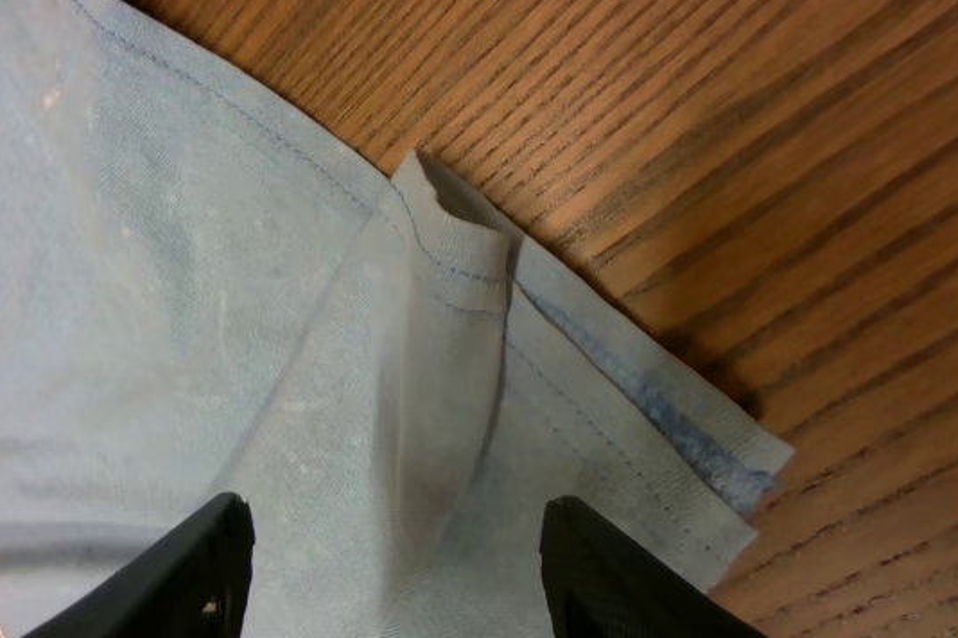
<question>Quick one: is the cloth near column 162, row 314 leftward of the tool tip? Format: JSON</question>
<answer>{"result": true}</answer>
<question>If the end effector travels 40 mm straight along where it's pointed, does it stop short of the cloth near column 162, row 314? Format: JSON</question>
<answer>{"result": true}</answer>
